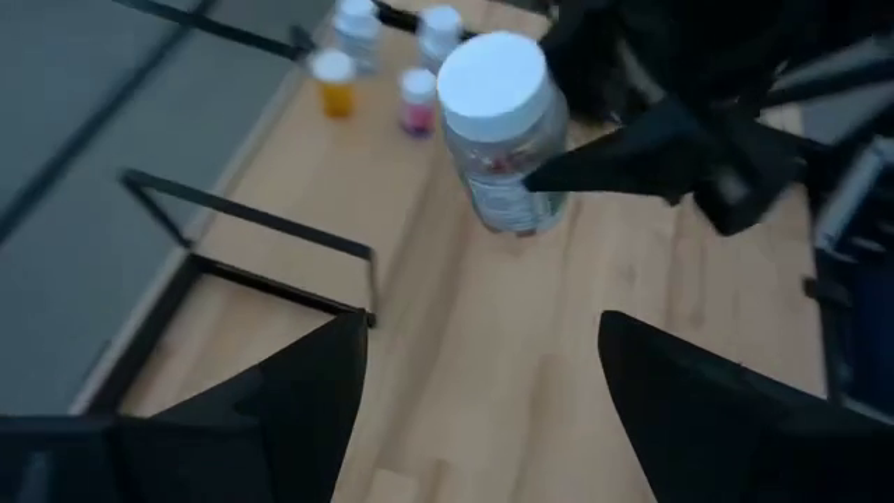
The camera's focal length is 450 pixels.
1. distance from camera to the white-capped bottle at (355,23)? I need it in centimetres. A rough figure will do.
53 centimetres.
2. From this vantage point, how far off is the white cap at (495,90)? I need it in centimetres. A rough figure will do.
20 centimetres.
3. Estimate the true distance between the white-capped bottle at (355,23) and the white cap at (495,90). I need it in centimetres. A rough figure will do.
41 centimetres.
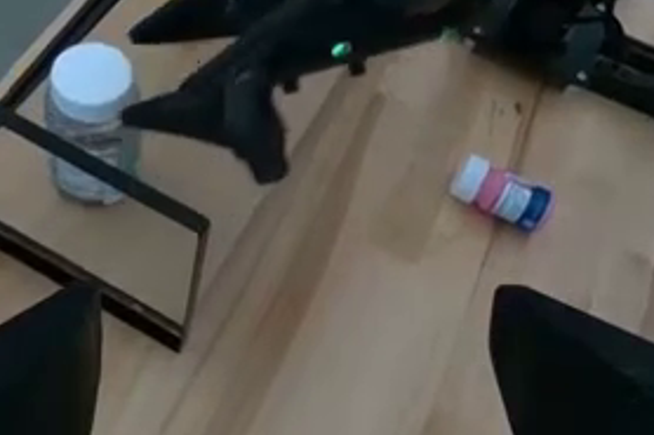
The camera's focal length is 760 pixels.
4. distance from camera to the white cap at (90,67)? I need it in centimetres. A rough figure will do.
47 centimetres.
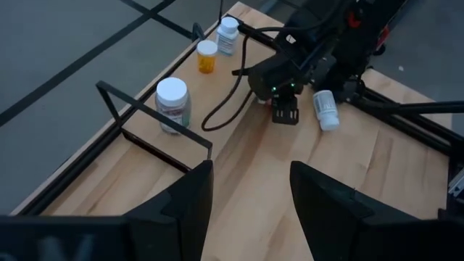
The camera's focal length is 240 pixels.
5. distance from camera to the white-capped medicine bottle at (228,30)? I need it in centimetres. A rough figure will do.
55 centimetres.
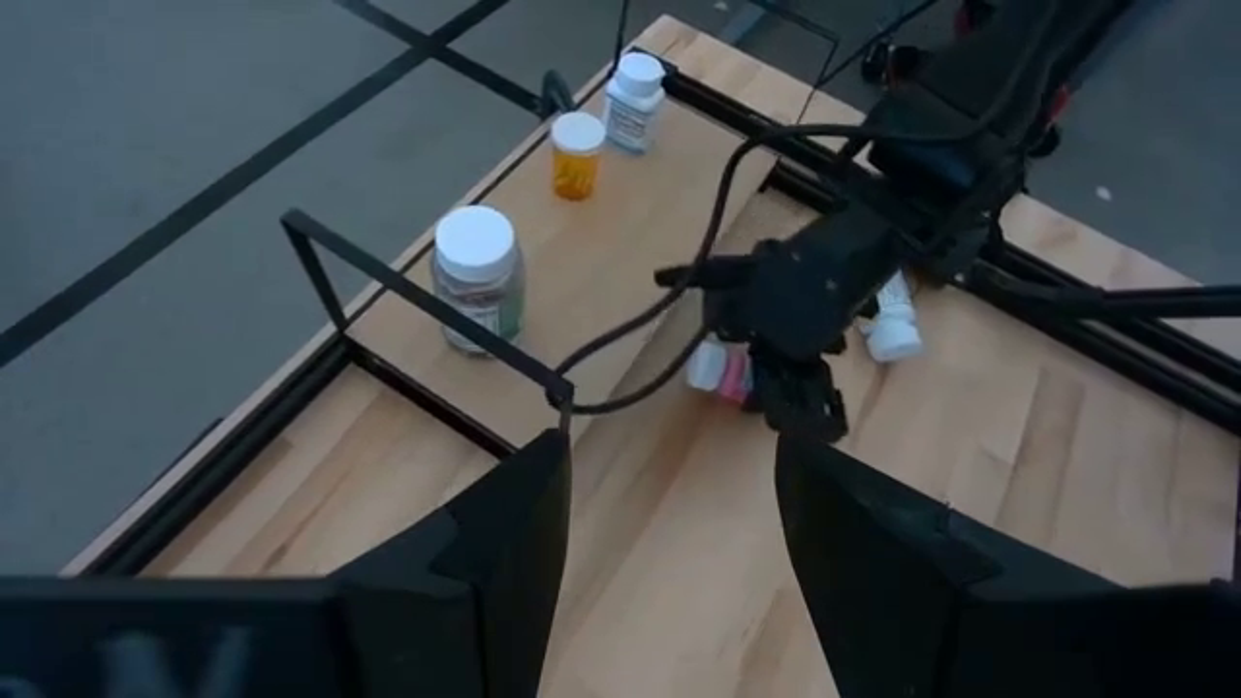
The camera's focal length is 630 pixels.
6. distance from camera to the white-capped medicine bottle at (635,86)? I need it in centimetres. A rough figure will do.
55 centimetres.
